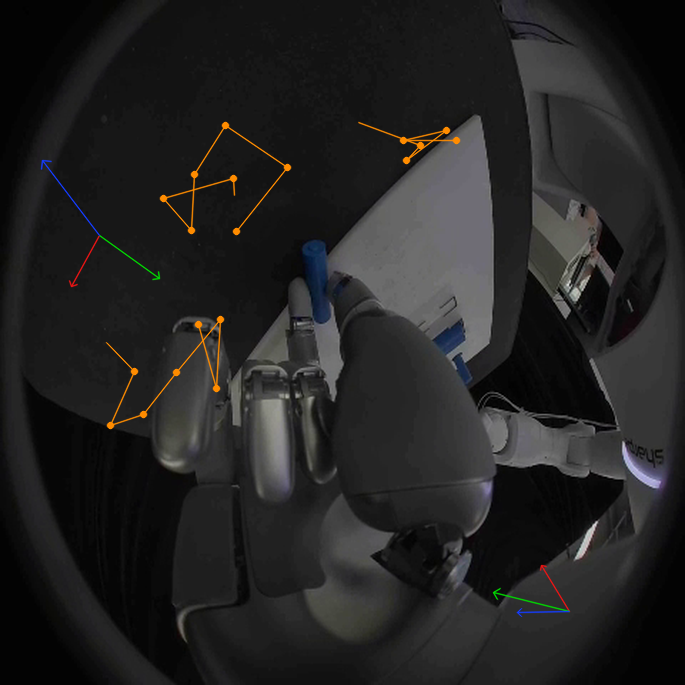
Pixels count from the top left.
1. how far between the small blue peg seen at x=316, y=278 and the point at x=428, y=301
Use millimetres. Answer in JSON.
{"value_mm": 124}
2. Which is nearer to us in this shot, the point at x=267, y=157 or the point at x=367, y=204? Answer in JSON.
{"value": "point at x=267, y=157"}
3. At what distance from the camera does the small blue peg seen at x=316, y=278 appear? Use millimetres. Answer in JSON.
{"value_mm": 124}
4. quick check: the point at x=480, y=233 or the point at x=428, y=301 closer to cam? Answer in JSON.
{"value": "point at x=480, y=233"}
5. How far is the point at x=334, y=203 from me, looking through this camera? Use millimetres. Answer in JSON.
{"value_mm": 106}
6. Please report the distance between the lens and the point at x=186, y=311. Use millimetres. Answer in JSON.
{"value_mm": 124}
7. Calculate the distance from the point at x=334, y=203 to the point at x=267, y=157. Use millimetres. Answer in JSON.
{"value_mm": 45}
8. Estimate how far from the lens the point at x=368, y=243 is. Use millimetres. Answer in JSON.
{"value_mm": 127}
